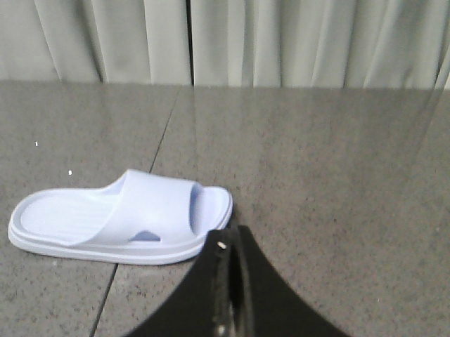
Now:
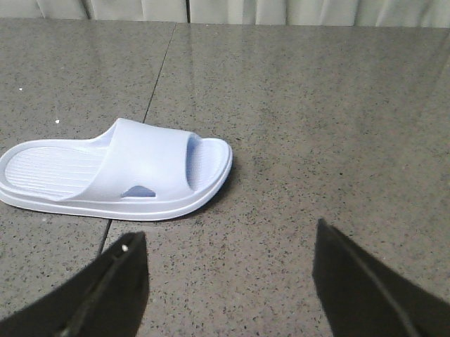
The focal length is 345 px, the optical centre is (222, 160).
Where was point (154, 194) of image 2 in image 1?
[159, 239]
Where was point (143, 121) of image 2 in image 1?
[150, 171]
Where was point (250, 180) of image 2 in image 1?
[250, 225]
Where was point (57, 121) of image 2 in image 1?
[69, 172]
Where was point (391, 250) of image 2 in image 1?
[385, 293]
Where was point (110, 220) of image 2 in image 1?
[116, 264]
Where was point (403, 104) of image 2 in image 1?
[391, 156]
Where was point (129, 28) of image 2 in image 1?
[138, 90]
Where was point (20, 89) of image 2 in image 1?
[36, 144]
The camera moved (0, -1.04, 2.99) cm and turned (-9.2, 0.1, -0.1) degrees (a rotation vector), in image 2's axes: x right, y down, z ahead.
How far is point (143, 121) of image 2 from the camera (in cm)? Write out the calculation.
In image 1: (150, 171)
Lens distortion: small
Without the rotation = (150, 171) rotated by (9.2, -0.1, 0.1) degrees = (149, 115)
Disparity in x = 149 - 143 = 6 px, too small to triangulate
Depth by eye: about 45.1 cm
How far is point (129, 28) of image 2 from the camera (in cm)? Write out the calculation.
In image 1: (138, 90)
Lens distortion: small
Without the rotation = (138, 90) rotated by (9.2, -0.1, 0.1) degrees = (134, 30)
Disparity in x = 134 - 129 = 5 px, too small to triangulate
Depth by eye: about 66.2 cm
